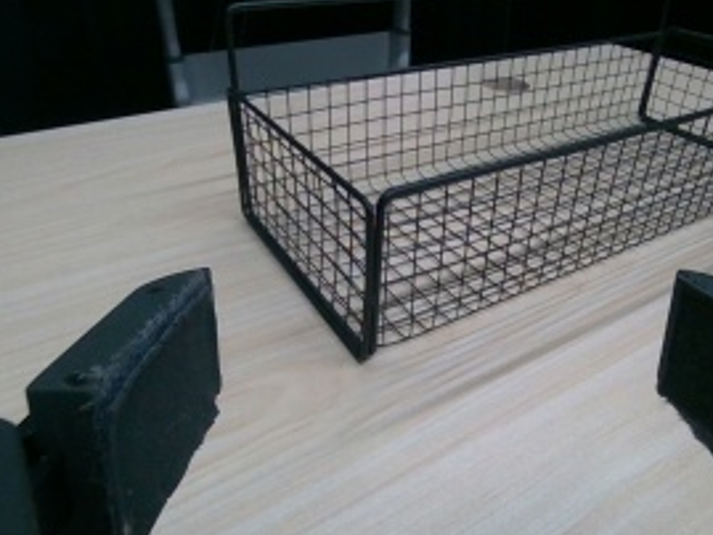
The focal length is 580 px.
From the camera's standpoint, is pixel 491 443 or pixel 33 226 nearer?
pixel 491 443

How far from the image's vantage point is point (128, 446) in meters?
0.069

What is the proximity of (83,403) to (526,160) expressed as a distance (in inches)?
8.23

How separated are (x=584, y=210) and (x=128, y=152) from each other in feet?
1.070

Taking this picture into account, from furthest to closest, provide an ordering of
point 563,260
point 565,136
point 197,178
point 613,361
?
point 565,136
point 197,178
point 563,260
point 613,361

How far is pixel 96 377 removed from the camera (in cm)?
6.6

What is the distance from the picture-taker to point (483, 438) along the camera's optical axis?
8.61 inches

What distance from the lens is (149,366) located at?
0.244ft

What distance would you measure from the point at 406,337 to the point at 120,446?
8.06 inches

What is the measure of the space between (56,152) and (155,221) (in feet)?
0.464

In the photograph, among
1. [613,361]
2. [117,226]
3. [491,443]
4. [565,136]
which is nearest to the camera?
[491,443]

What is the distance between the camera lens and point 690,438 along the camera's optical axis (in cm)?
21.5

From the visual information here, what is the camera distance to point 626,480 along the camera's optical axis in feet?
0.660

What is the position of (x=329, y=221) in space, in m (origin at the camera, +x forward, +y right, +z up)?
(0.350, -0.016, 0.028)

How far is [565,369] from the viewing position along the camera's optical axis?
24.7 centimetres

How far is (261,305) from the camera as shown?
0.286 metres

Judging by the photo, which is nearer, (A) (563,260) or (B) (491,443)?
(B) (491,443)

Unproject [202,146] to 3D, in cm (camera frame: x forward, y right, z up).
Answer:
(44.0, -11.5, 9.1)

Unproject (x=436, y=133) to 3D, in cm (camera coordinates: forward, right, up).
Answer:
(45.9, 6.4, 10.8)

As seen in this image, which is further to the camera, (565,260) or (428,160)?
(428,160)

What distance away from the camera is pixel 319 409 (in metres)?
0.232

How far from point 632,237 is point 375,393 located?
196mm

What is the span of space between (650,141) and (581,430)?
1.039ft
